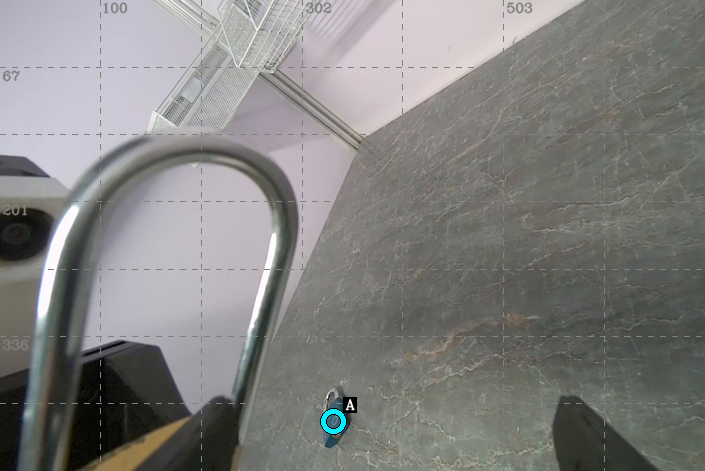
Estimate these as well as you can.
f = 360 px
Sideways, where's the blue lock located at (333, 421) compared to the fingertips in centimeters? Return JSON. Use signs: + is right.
{"right_cm": -6.9}
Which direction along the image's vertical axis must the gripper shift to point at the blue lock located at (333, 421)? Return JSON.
{"value": "down"}
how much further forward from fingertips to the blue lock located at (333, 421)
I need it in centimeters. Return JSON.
{"value_cm": 21.8}
